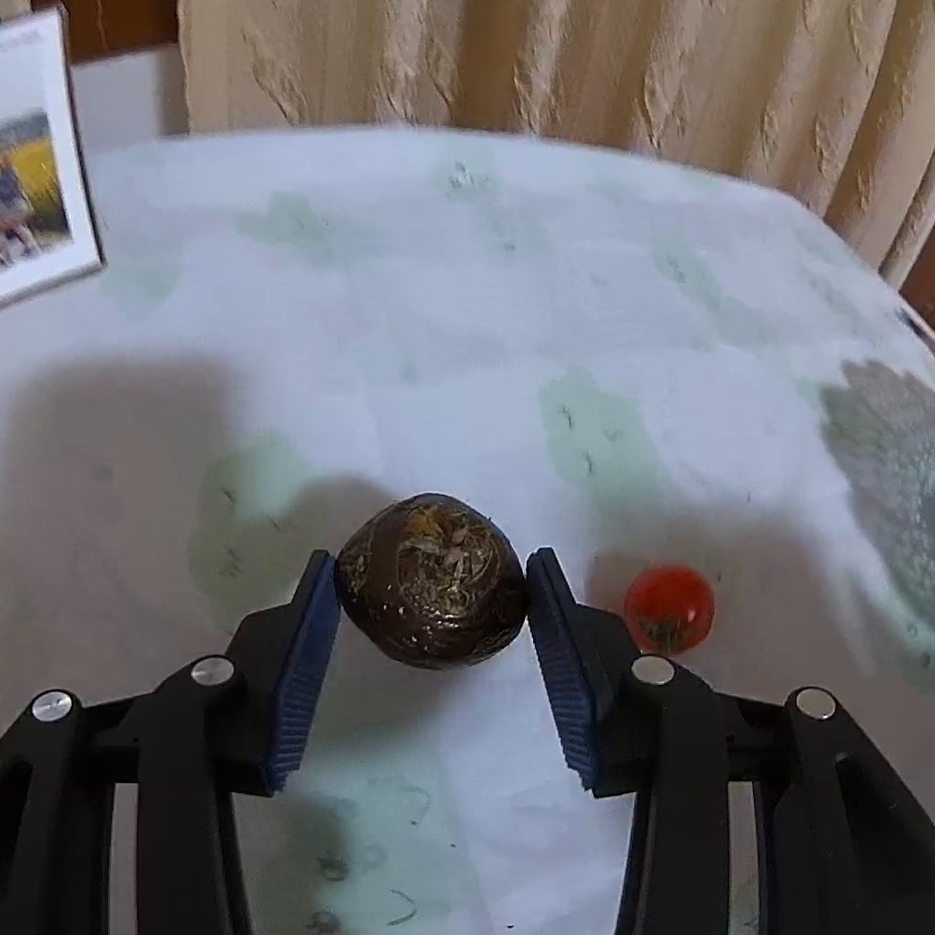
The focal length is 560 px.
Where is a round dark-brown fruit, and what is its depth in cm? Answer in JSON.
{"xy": [430, 578], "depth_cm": 10.5}
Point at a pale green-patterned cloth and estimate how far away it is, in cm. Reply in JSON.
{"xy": [638, 360], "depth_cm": 23.2}
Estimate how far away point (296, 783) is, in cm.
11.2
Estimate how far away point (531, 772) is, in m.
0.12
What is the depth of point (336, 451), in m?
0.18
